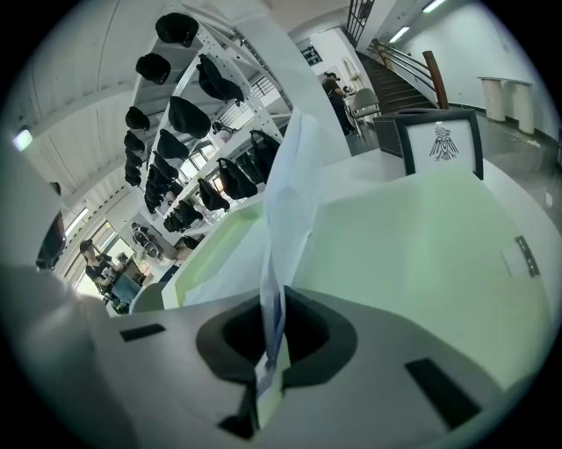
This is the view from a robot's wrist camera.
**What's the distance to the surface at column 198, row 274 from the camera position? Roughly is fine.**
11 inches

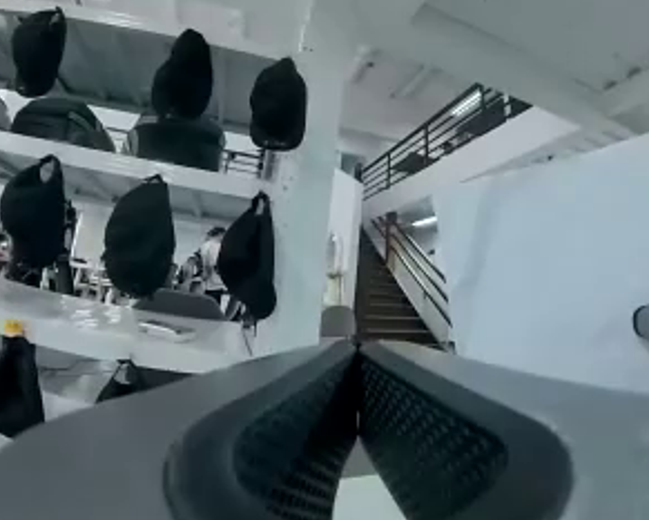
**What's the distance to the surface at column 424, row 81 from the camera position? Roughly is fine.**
176 inches

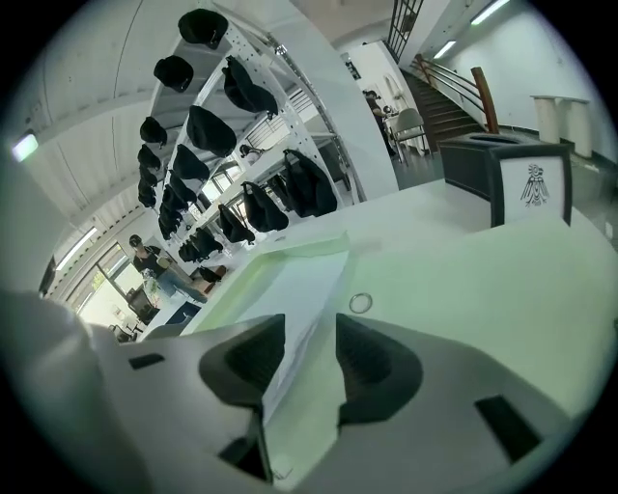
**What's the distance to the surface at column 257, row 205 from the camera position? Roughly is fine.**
23 inches

